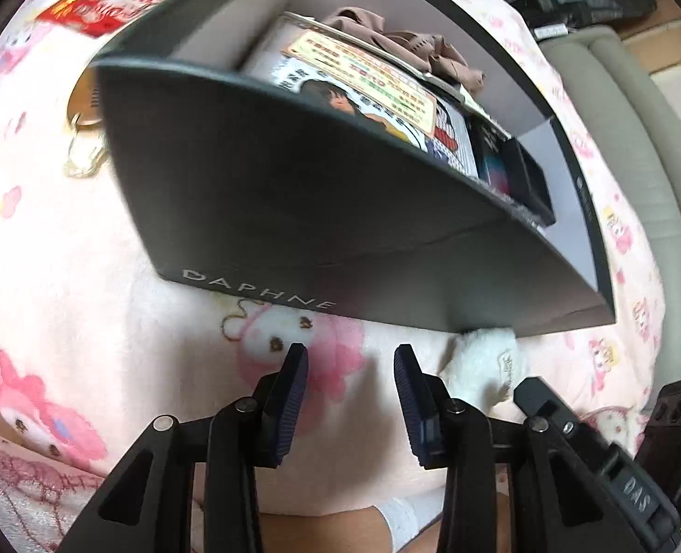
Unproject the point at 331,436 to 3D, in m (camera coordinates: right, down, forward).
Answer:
(-0.006, 0.091, 0.143)

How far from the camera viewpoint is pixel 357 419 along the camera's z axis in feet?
0.502

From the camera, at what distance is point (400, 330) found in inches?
6.85

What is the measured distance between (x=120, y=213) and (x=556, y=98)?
0.870 m

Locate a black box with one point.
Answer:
(331, 199)

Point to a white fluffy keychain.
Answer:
[484,366]

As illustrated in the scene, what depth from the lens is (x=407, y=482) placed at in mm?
155

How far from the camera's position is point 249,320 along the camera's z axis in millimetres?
134

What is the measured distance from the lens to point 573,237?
20.3 centimetres

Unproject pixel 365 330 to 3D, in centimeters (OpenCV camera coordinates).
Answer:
(1.4, 3.2, 16.3)

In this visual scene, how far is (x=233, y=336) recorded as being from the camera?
0.129 meters

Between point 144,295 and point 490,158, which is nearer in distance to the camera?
point 144,295

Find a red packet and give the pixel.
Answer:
(101, 5)

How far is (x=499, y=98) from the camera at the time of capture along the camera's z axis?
246 mm

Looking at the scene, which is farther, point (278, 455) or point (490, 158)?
point (490, 158)

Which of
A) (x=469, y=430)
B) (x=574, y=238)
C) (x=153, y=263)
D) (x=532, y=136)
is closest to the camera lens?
(x=469, y=430)

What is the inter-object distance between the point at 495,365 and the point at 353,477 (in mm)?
114

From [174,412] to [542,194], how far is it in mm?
325

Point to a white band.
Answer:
(406,519)

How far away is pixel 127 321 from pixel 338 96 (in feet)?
0.530

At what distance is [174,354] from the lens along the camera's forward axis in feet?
0.371

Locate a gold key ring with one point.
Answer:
(85, 130)

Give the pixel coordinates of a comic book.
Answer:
(378, 98)
